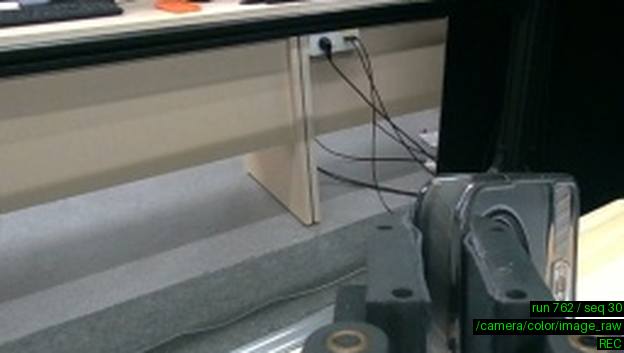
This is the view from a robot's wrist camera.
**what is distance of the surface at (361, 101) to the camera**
Roughly 177 cm.

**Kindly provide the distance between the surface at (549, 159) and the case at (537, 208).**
Roughly 147 cm.

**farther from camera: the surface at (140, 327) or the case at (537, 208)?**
The surface at (140, 327).

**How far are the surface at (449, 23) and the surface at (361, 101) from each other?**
Roughly 45 cm.

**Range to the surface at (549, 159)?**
Roughly 144 cm.

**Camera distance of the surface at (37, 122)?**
Roughly 142 cm.

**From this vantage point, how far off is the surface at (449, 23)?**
Roughly 140 cm.

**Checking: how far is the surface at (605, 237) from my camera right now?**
Roughly 58 cm.

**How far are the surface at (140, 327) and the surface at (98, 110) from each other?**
Roughly 59 cm.

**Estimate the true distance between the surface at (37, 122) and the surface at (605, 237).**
Roughly 133 cm.

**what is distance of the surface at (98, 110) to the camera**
Roughly 147 cm.

